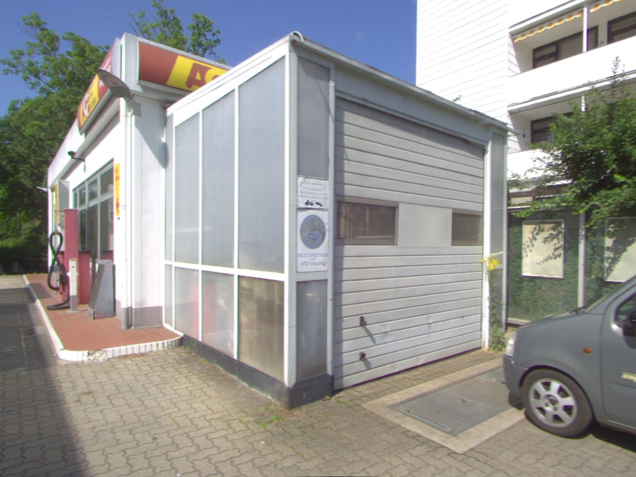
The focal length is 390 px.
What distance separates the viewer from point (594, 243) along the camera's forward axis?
5603 mm

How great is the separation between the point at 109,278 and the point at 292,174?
204 inches

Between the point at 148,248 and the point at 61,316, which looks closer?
the point at 148,248

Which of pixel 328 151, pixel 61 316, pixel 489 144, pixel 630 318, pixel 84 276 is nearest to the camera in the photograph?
pixel 630 318

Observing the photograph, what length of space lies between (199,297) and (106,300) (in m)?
2.82

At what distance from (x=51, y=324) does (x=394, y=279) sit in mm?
5745

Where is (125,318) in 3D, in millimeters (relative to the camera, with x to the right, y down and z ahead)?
(-3024, 1216, 6255)

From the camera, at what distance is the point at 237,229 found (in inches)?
175

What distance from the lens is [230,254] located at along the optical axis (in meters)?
4.57

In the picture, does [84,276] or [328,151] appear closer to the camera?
[328,151]

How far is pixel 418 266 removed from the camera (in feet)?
16.1

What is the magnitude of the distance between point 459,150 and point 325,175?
2532mm

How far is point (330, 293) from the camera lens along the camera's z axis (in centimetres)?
397

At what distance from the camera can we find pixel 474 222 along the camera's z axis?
21.5 feet

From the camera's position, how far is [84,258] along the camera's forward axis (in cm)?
897

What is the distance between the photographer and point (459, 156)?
5.48m

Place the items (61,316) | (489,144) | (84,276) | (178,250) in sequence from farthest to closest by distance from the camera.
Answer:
(84,276) → (61,316) → (178,250) → (489,144)

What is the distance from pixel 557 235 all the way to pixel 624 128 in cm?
167

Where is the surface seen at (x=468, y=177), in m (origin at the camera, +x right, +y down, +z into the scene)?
(2.19, -0.86, 5.60)

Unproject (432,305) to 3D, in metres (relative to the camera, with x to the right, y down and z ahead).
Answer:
(1.51, 0.85, 5.07)

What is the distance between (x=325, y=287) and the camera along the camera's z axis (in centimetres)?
392

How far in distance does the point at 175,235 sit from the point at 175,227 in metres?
0.12

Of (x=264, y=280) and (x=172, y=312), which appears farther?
(x=172, y=312)
